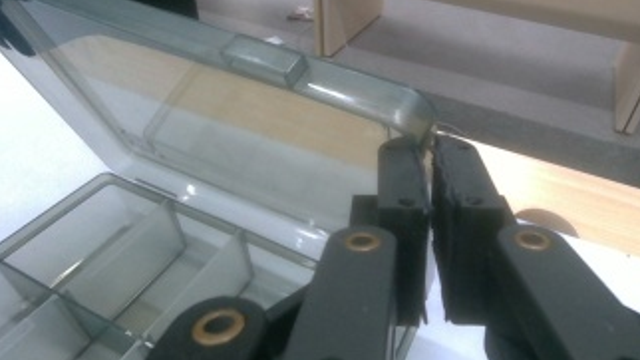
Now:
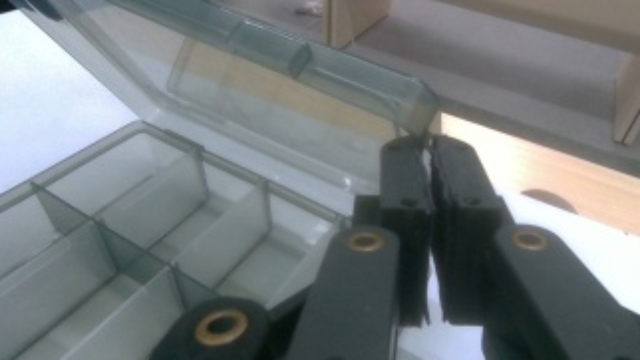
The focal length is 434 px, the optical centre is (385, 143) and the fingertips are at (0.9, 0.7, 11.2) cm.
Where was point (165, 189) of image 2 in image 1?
[136, 248]
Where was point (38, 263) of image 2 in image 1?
[1, 347]
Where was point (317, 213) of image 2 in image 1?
[299, 262]
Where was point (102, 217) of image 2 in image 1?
[67, 289]
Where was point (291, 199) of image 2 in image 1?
[271, 249]
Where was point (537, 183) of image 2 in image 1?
[535, 202]
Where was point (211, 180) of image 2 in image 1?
[186, 232]
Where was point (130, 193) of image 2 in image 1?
[98, 256]
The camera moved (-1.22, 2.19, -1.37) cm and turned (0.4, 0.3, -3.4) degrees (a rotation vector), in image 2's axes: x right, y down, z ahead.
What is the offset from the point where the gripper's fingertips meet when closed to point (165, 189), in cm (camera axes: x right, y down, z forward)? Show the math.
Match in image 1: (136, 248)
Lens distortion: small
With the camera's turn undone = (136, 248) rotated by (-0.4, -0.3, 3.4) degrees = (127, 236)
Disparity in y = 236 - 189 = 47 px
Pixels from centre = 236 - 143 = 93 px
Depth = (focal length * move down - pixels from centre * move ahead) / disparity = (434 * 2.19 - 93 * (-1.37)) / 47 = (950.46 - (-127.41)) / 47 = 1077.87 / 47 = 22.9 cm
Right of the camera = (x - centre x) * depth / focal length = (165 - 385) * 22.9 / 434 = -11.6 cm
Down from the camera = (y - centre y) * depth / focal length = (189 - 143) * 22.9 / 434 = 2.4 cm
From the fingertips = (right, down, depth) - fingertips = (-11.6, 2.4, 22.9) - (0.9, 0.7, 11.2) = (-12.5, 1.7, 11.7) cm
Between the fingers? no
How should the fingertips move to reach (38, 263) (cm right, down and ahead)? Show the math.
Match in image 1: (1, 347)
Lens distortion: small
With the camera's turn undone = (1, 347) rotated by (-0.4, -0.3, 3.4) degrees = (-16, 328)
Disparity in y = 328 - 263 = 65 px
Pixels from centre = 328 - 143 = 185 px
Depth = (focal length * move down - pixels from centre * move ahead) / disparity = (434 * 2.19 - 185 * (-1.37)) / 65 = (950.46 - (-253.45)) / 65 = 1203.91 / 65 = 18.5 cm
Right of the camera ~ -15.0 cm
Down from the camera ~ 5.2 cm
From the fingertips = (right, down, depth) - fingertips = (-15.0, 5.2, 18.5) - (0.9, 0.7, 11.2) = (-15.9, 4.5, 7.3) cm
Between the fingers? no
